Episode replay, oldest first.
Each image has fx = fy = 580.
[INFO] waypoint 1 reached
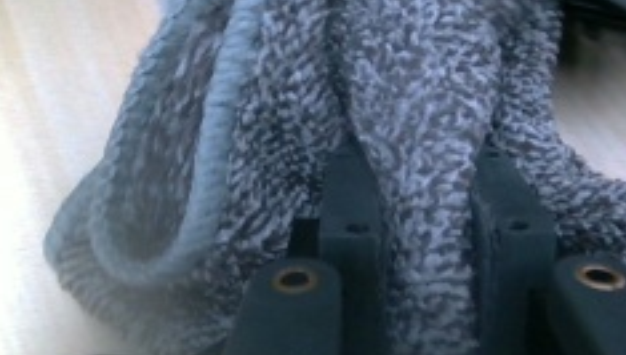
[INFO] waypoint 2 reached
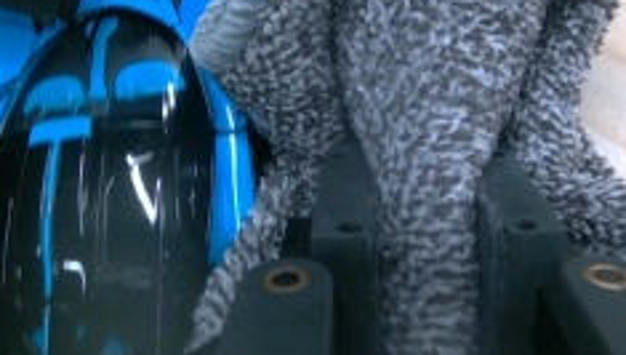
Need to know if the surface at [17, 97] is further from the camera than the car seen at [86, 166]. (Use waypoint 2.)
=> Yes.
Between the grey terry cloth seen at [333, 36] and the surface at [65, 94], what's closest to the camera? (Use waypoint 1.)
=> grey terry cloth seen at [333, 36]
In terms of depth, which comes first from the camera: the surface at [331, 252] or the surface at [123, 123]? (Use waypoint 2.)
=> surface at [331, 252]
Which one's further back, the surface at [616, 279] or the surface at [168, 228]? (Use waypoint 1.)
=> surface at [168, 228]
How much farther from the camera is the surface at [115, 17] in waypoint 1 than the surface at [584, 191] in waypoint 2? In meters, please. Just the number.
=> 0.068
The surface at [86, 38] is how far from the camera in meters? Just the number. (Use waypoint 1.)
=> 0.145
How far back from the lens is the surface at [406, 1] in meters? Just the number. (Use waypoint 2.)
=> 0.076
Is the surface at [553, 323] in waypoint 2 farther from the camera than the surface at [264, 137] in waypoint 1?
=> No.
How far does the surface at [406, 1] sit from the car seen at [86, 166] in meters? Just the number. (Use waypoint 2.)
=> 0.059
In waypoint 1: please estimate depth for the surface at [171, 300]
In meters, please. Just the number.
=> 0.098
